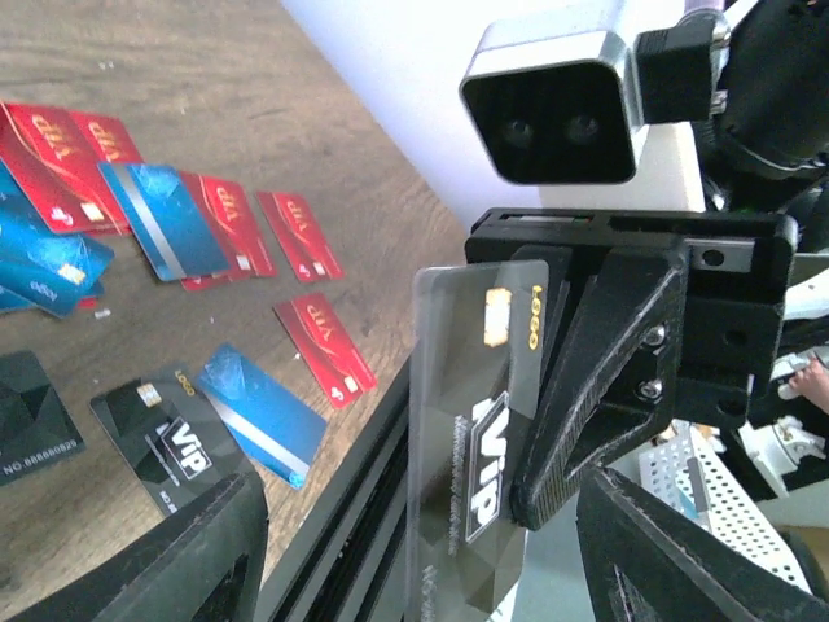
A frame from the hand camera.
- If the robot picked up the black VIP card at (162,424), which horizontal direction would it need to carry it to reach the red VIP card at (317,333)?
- right
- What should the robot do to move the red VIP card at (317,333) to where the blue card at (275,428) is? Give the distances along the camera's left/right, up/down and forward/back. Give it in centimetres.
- 1.2 centimetres to the left, 5.4 centimetres down and 6.9 centimetres back
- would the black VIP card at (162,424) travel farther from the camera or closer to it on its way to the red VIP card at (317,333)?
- farther
